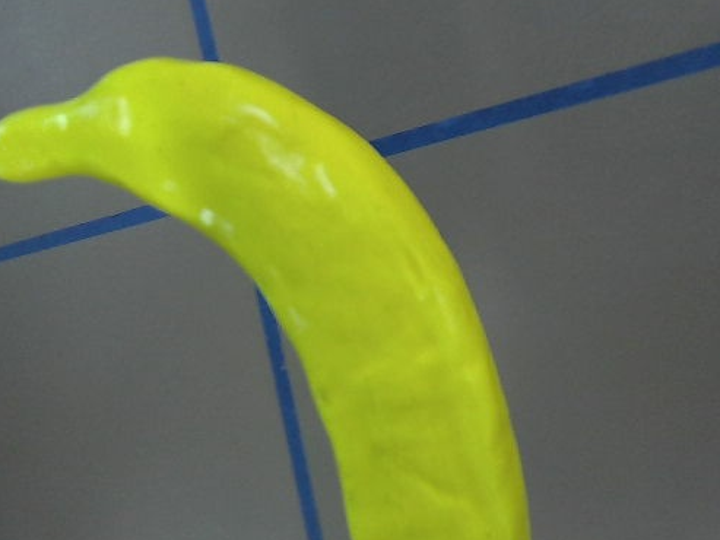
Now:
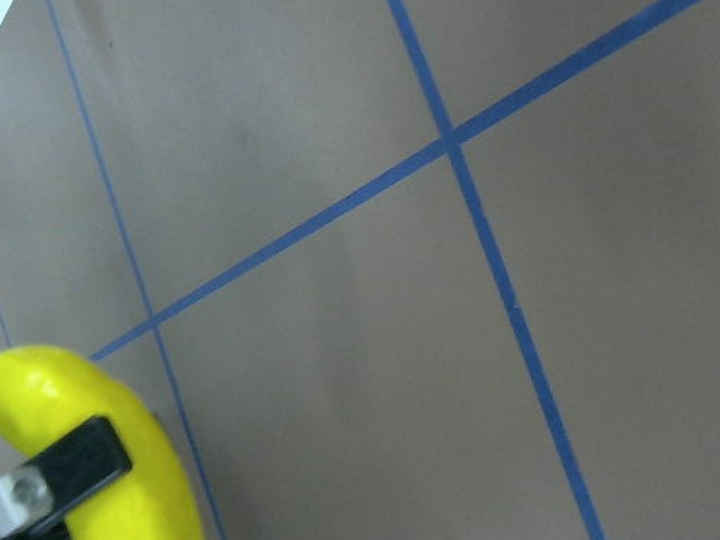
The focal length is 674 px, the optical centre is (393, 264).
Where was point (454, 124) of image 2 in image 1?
hidden
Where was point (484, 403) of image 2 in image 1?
[226, 459]
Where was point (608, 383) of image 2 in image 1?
hidden
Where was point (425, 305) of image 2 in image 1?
[182, 349]
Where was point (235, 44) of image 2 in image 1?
[10, 12]
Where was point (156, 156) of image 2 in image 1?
out of view
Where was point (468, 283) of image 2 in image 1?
[232, 336]
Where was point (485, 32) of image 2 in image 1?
[296, 91]
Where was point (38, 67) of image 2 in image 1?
out of view
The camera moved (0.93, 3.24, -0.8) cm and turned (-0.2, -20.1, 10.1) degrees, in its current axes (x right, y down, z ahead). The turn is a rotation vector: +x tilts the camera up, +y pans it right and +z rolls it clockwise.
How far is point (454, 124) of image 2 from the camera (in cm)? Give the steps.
In image 1: hidden, so can't triangulate
Depth ~ 39.6 cm
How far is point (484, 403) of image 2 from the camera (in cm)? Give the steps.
In image 1: (226, 459)
Lens distortion: small
Without the rotation = (226, 459) rotated by (0.2, 20.1, -10.1) degrees = (501, 459)
Disparity in y = 459 - 403 = 56 px
Pixels from centre = 459 - 264 = 195 px
Depth = (focal length * move down - pixels from centre * move ahead) / disparity = (674 * 3.24 - 195 * (-0.8)) / 56 = (2183.76 - (-156)) / 56 = 2339.76 / 56 = 41.8 cm
